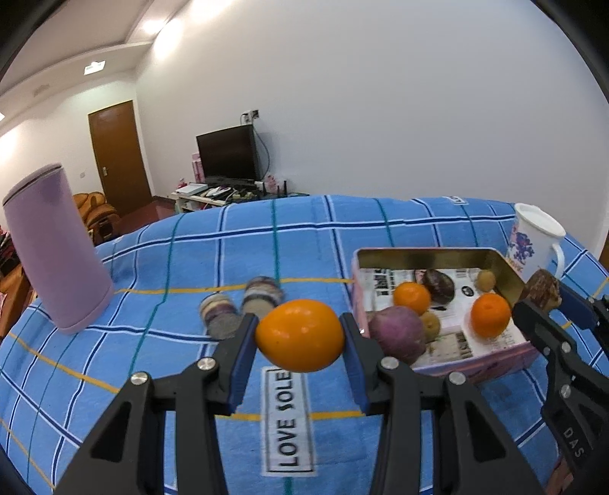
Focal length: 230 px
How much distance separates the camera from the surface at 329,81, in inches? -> about 42.3 in
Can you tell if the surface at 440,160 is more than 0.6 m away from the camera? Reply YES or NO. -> YES
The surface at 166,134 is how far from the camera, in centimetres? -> about 245.7 cm
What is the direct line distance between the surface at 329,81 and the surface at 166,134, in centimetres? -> about 250.5 cm
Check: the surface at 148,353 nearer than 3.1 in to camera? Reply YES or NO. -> NO
